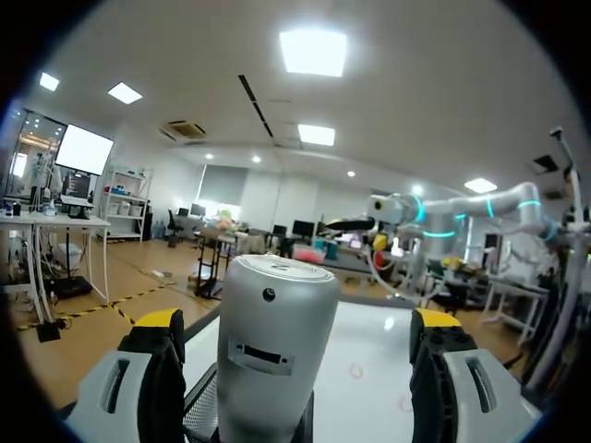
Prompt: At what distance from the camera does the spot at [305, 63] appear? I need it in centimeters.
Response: around 142.7 centimeters

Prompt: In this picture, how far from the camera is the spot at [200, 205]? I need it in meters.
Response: around 5.299 meters

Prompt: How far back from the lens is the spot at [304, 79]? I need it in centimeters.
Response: around 178.7 centimeters

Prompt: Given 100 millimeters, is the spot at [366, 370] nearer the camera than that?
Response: no

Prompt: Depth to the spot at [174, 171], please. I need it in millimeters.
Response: around 4554 millimeters

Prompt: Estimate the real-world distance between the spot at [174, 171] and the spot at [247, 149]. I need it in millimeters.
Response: around 2437 millimeters

